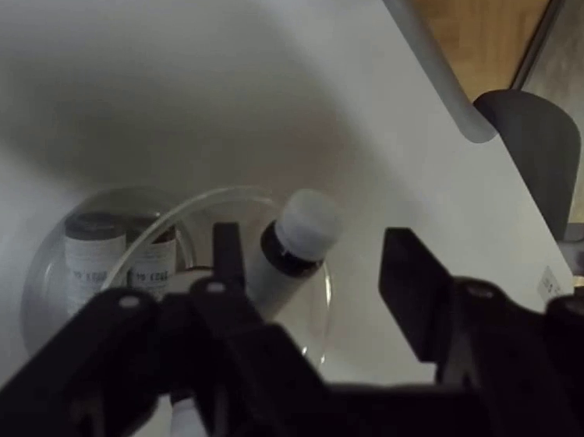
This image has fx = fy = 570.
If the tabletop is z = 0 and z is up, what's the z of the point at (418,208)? 0.0cm.
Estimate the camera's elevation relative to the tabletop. 21.9cm.
